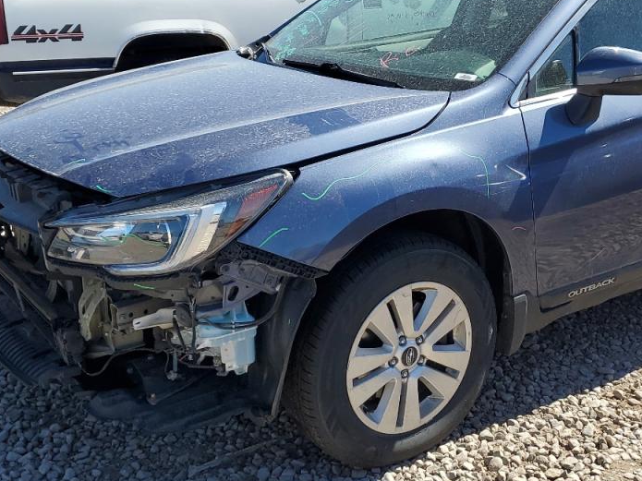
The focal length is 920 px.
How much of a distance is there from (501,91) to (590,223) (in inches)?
26.1

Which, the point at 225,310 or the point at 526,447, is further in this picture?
the point at 526,447

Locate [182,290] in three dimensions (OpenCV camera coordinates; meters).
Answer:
(-0.44, 0.16, 2.97)

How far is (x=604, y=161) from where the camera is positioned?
139 inches

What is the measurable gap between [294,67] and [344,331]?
146 centimetres

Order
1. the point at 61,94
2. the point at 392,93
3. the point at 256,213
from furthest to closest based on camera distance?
the point at 61,94 → the point at 392,93 → the point at 256,213

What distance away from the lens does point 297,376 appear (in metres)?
3.13

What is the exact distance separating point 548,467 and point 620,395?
2.23ft

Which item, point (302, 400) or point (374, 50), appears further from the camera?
point (374, 50)

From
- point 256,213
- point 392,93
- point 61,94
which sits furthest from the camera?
point 61,94

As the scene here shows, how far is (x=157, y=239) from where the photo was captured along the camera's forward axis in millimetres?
2895

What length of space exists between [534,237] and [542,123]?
1.43ft

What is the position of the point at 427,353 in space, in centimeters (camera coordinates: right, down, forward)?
(39, 41, 332)

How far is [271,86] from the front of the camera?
12.2 ft

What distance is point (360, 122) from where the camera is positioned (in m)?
3.20

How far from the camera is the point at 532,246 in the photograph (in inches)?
136

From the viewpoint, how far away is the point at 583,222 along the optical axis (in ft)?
11.6

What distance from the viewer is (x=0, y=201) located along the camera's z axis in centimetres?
366

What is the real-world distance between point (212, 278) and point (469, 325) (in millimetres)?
1008

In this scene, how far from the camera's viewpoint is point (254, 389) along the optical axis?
3149mm

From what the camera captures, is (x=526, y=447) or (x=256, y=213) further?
(x=526, y=447)

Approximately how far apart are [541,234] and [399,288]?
0.67 m

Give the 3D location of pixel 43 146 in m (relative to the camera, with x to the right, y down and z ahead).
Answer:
(-1.00, -0.34, 3.42)
